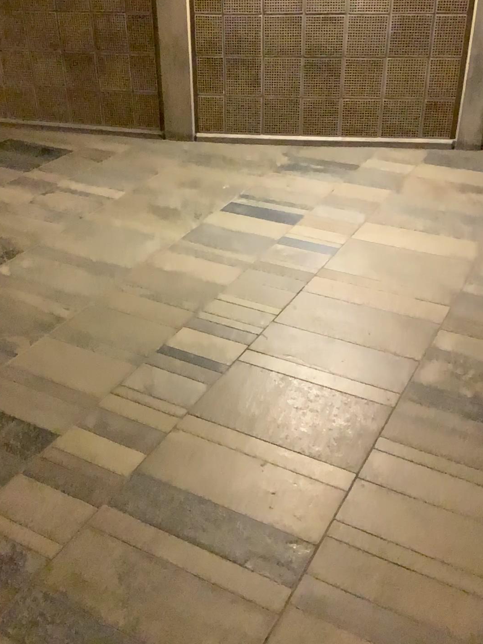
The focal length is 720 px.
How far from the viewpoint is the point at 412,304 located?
3.02 m

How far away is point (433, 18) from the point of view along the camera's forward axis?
4.24 meters

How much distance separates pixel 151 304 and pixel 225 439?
35.9 inches

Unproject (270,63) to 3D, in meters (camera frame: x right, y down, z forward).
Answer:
(0.18, -1.66, 4.54)

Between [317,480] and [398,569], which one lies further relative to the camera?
[317,480]

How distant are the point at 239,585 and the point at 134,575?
10.8 inches

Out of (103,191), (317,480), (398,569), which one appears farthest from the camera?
(103,191)

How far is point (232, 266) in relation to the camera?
3.34 metres

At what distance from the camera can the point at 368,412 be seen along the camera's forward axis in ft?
8.02

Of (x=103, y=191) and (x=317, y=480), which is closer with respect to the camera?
(x=317, y=480)

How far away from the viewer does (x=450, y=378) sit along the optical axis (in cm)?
259

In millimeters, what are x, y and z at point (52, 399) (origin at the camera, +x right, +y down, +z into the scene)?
(-664, 271, 2531)

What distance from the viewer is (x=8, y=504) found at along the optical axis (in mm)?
2097

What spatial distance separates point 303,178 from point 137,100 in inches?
54.7

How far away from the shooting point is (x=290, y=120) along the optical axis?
15.5 ft

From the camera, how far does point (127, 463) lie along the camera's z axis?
2.26 meters

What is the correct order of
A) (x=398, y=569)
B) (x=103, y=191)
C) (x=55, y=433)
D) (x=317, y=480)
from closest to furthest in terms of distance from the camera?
(x=398, y=569)
(x=317, y=480)
(x=55, y=433)
(x=103, y=191)

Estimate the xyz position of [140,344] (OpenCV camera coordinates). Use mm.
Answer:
(-393, 89, 2815)

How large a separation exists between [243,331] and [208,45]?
97.1 inches

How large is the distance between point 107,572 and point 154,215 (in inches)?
90.2

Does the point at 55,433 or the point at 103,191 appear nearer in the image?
the point at 55,433

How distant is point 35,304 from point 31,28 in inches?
103

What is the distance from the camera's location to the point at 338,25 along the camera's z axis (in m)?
4.35
